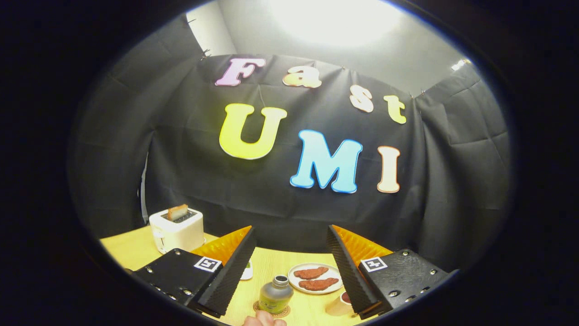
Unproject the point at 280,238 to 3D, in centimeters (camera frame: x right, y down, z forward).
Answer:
(-4.2, 39.0, 59.9)

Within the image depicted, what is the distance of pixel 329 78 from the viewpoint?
29.85 inches

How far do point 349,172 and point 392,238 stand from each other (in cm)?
58.5

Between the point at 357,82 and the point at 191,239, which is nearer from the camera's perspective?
the point at 191,239

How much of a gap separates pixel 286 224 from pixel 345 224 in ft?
0.930

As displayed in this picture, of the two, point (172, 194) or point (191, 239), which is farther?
point (172, 194)

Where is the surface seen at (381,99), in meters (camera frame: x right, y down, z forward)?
(0.603, -0.499, 0.775)

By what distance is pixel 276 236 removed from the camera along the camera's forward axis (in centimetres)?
59.9

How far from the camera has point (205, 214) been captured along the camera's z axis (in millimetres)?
593

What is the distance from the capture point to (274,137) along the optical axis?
66.5cm

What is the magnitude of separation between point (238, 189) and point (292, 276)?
0.458 metres

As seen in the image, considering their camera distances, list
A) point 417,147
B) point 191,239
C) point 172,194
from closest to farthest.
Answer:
point 191,239, point 172,194, point 417,147

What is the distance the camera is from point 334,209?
2.079ft

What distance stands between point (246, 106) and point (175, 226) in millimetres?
665

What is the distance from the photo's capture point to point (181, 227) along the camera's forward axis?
31.1 centimetres

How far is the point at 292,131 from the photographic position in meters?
0.678

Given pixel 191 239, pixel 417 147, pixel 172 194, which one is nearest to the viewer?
pixel 191 239

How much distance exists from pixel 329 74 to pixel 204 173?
0.959 m

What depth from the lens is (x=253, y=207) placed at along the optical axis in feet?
2.014

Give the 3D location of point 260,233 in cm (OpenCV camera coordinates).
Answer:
(-13.4, 36.3, 59.6)

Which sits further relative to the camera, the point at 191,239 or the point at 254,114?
the point at 254,114

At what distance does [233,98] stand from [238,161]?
1.278 feet

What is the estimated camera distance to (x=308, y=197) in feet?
2.081
